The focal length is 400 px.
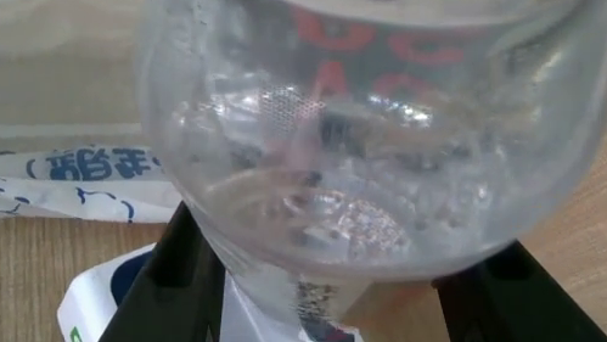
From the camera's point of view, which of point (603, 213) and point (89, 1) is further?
point (603, 213)

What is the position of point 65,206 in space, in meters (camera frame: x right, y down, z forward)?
(-0.108, 0.016, 0.174)

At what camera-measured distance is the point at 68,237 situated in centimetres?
20.7

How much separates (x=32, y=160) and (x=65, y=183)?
0.158 feet

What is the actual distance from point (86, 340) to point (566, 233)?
0.390 meters

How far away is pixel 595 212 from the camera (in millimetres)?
351

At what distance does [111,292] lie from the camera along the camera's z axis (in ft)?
0.502

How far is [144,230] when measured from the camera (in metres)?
0.230

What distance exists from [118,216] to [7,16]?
0.540 feet

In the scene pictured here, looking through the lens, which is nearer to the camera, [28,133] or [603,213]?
[28,133]

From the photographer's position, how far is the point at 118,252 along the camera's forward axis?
216 millimetres

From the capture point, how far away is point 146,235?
0.750 feet

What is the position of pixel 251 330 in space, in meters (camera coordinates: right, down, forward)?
(-0.025, 0.075, 0.184)

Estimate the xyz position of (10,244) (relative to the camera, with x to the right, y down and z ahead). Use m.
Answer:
(-0.148, 0.037, 0.192)

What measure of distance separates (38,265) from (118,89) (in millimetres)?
130

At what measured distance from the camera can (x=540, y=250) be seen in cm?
38.5

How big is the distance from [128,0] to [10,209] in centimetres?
17.3

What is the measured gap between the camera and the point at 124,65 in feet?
0.899

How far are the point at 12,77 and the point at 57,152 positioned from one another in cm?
5.7

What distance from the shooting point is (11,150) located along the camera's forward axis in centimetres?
21.5

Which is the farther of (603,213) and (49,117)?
(603,213)
